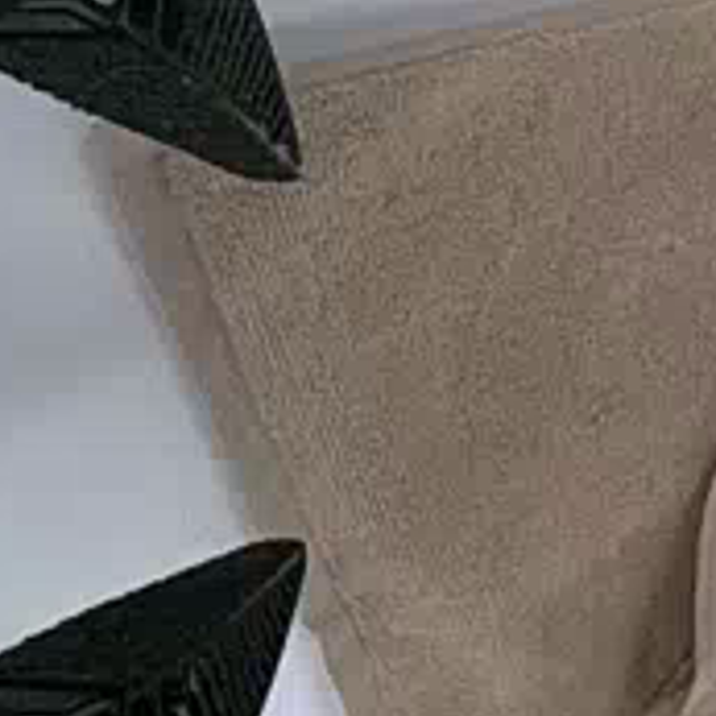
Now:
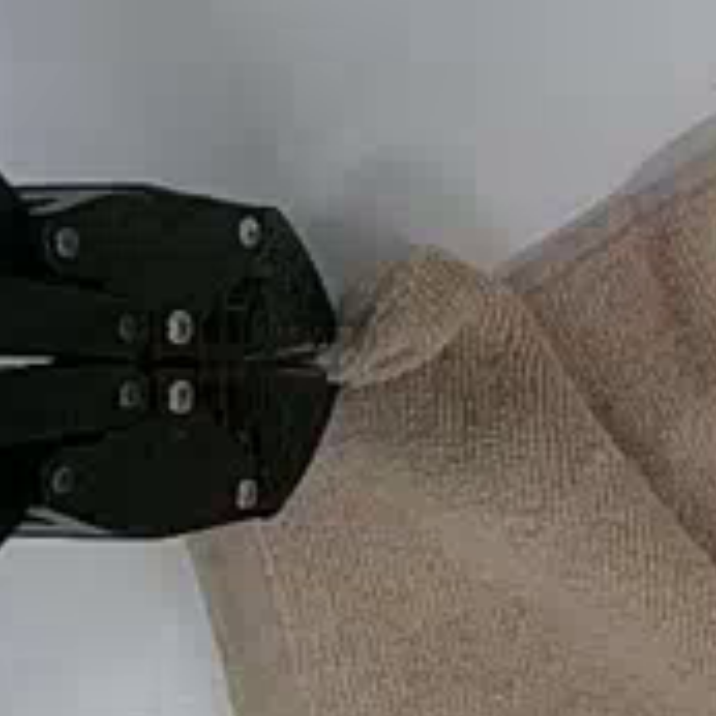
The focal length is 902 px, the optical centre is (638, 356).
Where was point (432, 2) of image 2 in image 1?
out of view
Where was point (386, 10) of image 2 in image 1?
out of view
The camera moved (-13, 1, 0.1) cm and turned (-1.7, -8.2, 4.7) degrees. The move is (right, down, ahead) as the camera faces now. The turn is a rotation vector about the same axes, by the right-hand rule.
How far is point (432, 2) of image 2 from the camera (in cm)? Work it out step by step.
Same point in image 1: out of view, so can't triangulate
Depth ≈ 20.2 cm
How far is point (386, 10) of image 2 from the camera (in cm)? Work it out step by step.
Same point in image 1: out of view, so can't triangulate
Depth ≈ 19.9 cm
